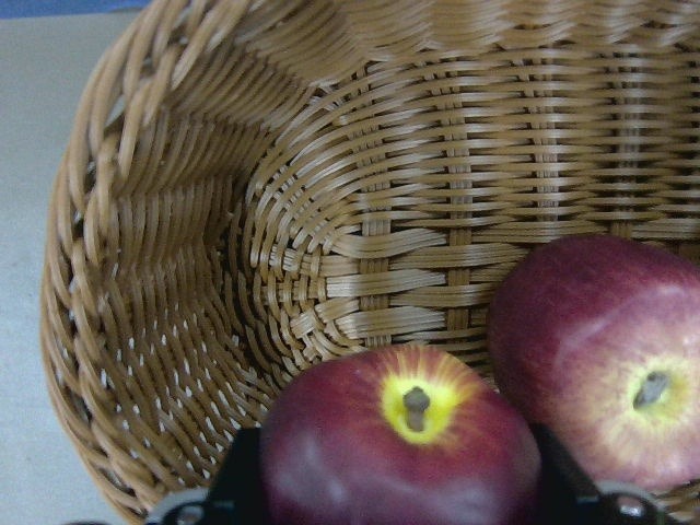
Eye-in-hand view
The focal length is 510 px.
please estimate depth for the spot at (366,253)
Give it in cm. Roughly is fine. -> 20 cm
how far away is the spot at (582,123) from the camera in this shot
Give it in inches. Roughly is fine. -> 8 in
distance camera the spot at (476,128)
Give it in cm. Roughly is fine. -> 19 cm
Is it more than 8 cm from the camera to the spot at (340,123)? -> Yes
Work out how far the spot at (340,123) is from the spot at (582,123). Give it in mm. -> 91 mm
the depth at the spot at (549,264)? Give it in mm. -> 171 mm
